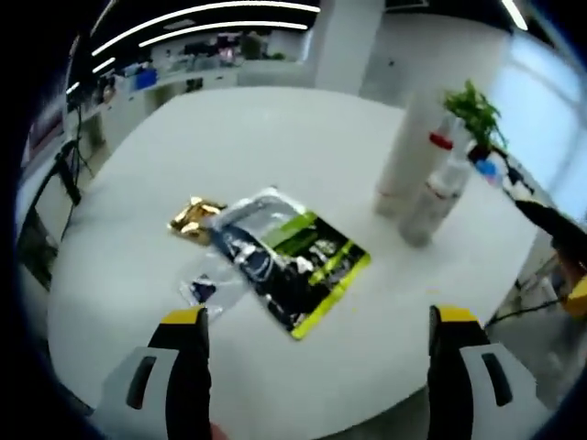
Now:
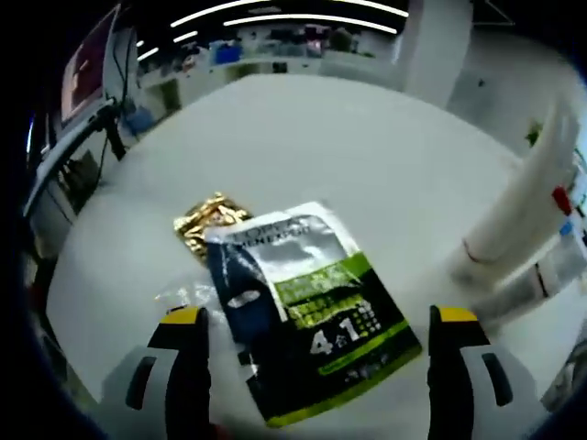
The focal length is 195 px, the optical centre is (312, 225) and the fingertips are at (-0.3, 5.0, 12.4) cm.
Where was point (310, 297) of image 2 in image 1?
[286, 240]
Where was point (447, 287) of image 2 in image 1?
[373, 217]
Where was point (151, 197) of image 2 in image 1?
[134, 215]
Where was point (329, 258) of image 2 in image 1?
[289, 217]
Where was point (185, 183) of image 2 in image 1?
[159, 195]
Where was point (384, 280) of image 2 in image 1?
[329, 222]
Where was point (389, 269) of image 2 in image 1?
[329, 215]
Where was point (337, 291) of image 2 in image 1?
[302, 233]
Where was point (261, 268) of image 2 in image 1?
[249, 232]
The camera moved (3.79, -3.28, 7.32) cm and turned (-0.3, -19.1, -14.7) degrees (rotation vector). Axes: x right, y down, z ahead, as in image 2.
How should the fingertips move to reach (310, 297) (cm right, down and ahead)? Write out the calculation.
Match in image 1: (286, 240)
Lens distortion: small
Without the rotation = (286, 240) rotated by (0.3, 19.1, 14.7) degrees = (348, 240)
Parallax in y = 240 - 297 = -57 px
Pixels from centre = 240 - 225 = 15 px
Depth = (focal length * move down - pixels from centre * move ahead) / parallax = (195 * (-3.28) - 15 * 7.32) / (-57) = (-639.6 - 109.8) / (-57) = -749.4 / (-57) = 13.1 cm
Right of the camera: about -0.1 cm
Down from the camera: about 5.1 cm
From the fingertips = (right, down, depth) - fingertips = (-0.1, 5.1, 13.1) - (-0.3, 5.0, 12.4) = (0.2, 0.1, 0.7) cm
If I closed now, would that point be between the fingertips? maybe
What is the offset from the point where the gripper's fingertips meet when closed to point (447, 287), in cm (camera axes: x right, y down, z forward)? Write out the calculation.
Match in image 1: (373, 217)
Lens distortion: too large to triangulate
Estimated depth: about 13.8 cm
Right of the camera: about 12.1 cm
Down from the camera: about 5.6 cm
From the fingertips = (right, down, depth) - fingertips = (12.1, 5.6, 13.8) - (-0.3, 5.0, 12.4) = (12.4, 0.6, 1.4) cm
If I closed now, would that point be between the fingertips? no
